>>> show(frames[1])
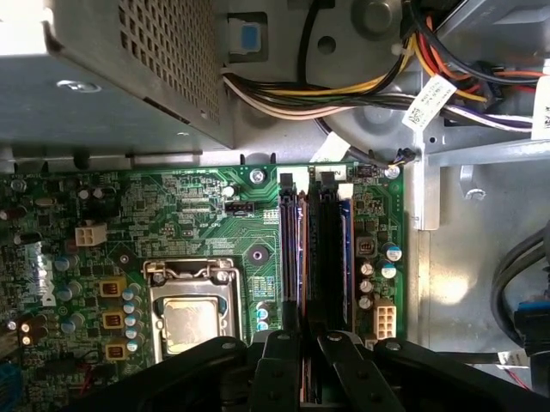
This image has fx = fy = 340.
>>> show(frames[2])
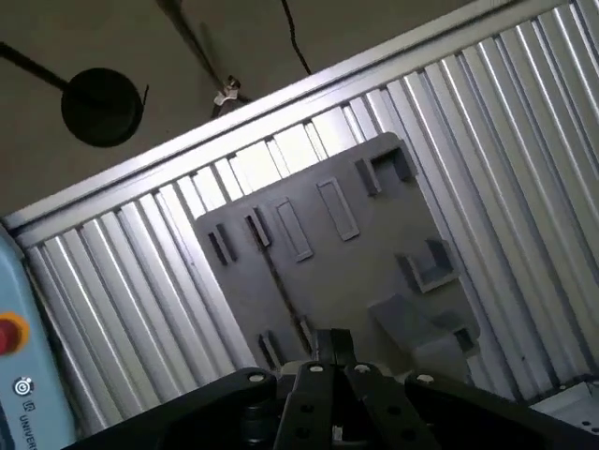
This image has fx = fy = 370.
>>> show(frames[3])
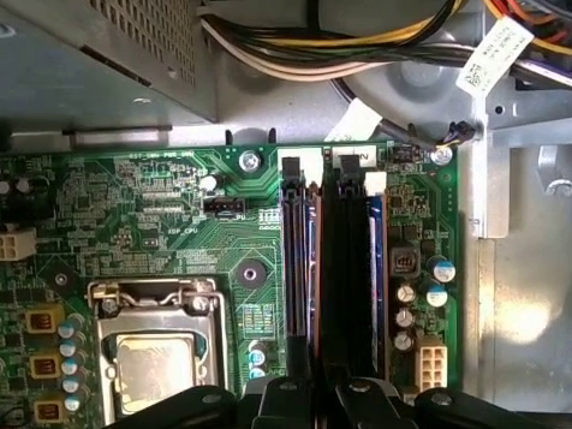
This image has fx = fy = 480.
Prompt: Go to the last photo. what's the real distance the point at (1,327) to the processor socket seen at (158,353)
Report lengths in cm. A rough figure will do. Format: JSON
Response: {"answer_cm": 7}

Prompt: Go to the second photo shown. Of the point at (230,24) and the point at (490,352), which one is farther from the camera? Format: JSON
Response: {"answer": "point at (230,24)"}

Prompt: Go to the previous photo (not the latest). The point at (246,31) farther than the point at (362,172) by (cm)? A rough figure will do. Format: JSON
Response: {"answer_cm": 77}

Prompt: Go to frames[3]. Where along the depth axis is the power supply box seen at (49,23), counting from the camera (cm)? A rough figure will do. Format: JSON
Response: {"answer_cm": 5}

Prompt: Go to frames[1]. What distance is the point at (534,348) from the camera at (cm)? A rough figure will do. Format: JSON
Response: {"answer_cm": 17}

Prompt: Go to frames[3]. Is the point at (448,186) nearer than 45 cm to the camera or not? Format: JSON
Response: {"answer": true}

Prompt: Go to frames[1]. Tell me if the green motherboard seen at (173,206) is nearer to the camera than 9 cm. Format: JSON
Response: {"answer": false}

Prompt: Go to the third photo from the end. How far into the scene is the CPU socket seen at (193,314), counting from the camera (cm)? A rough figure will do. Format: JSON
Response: {"answer_cm": 19}

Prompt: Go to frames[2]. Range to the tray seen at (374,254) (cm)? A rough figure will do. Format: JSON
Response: {"answer_cm": 35}

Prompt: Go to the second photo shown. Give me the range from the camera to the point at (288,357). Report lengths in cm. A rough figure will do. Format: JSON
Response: {"answer_cm": 35}

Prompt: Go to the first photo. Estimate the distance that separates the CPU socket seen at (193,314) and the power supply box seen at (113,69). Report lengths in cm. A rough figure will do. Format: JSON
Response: {"answer_cm": 16}

